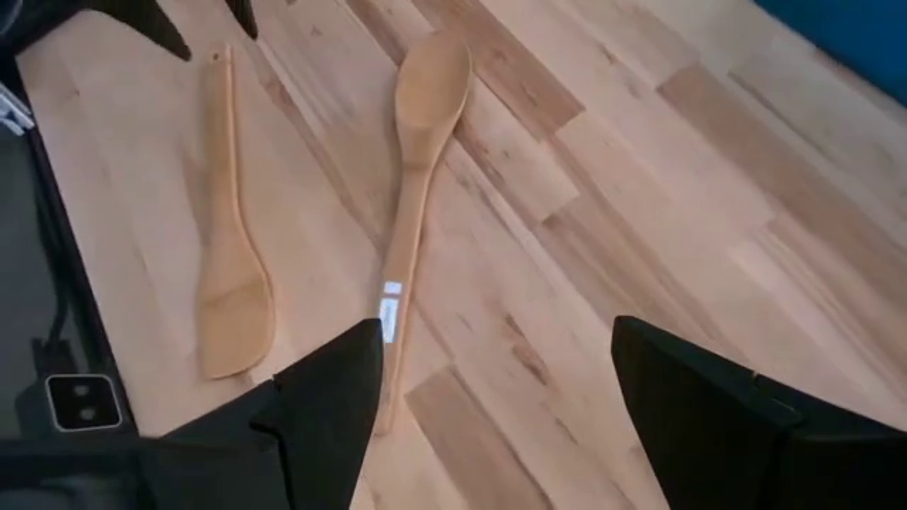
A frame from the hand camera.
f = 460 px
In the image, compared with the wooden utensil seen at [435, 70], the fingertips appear lower.
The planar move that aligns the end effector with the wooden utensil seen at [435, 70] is 3.2 centimetres left and 6.5 centimetres up.
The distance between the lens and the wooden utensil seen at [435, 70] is 36.3 centimetres.
